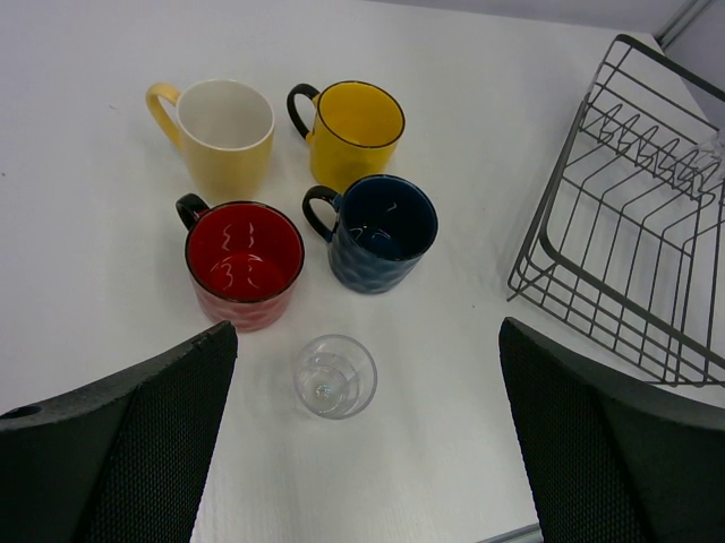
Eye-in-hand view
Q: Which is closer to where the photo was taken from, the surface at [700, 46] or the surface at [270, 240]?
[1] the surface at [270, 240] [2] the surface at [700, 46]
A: [1] the surface at [270, 240]
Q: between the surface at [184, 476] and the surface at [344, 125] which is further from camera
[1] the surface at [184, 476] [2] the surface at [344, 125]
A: [2] the surface at [344, 125]
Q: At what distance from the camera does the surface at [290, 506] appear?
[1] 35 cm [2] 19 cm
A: [1] 35 cm
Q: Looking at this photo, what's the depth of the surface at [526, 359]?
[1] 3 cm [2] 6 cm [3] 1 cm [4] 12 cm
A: [4] 12 cm
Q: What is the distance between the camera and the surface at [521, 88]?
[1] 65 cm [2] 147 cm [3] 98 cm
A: [1] 65 cm
